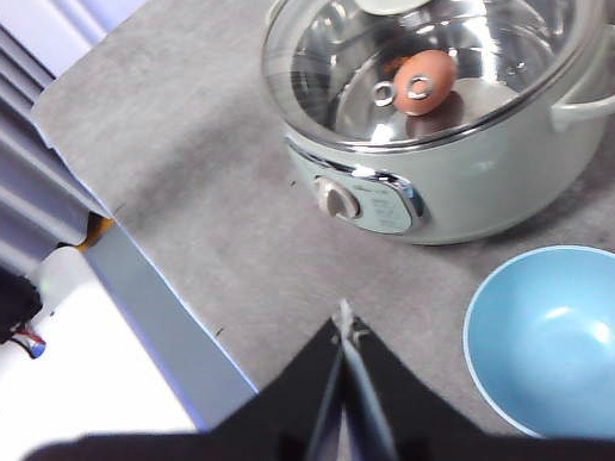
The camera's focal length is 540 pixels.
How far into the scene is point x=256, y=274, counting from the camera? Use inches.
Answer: 19.1 in from the camera.
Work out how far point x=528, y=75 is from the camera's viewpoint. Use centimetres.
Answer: 42.2 cm.
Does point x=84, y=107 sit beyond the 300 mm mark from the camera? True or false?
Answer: true
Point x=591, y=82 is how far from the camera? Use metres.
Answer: Looks like 0.312 m.
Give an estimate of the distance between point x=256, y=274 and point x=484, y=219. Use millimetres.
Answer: Best guess: 212 mm.
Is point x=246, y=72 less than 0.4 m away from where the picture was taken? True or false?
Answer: false
